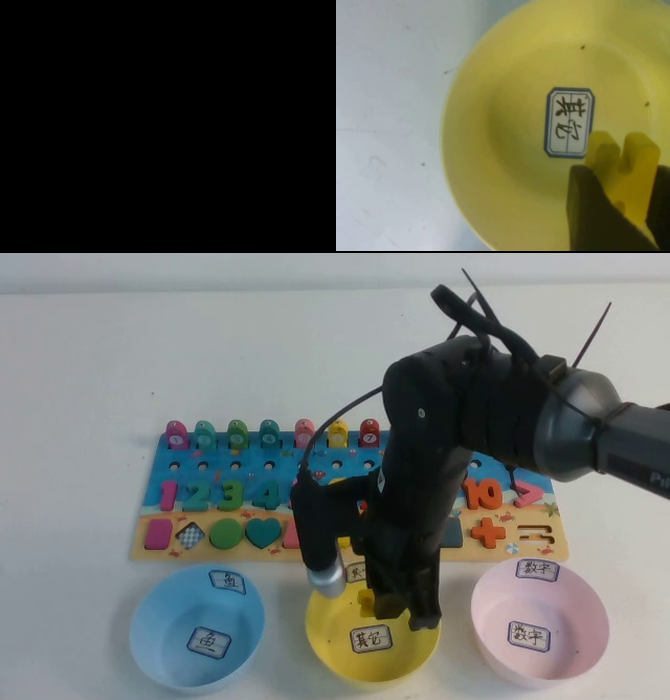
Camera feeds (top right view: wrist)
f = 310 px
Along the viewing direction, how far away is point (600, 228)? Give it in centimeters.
7.3
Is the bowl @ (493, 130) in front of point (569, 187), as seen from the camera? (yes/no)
No.
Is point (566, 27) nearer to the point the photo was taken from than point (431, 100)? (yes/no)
Yes.
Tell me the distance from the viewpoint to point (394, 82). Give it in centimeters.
17.5
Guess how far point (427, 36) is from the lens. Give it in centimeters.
17.0
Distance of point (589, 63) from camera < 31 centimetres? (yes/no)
Yes.
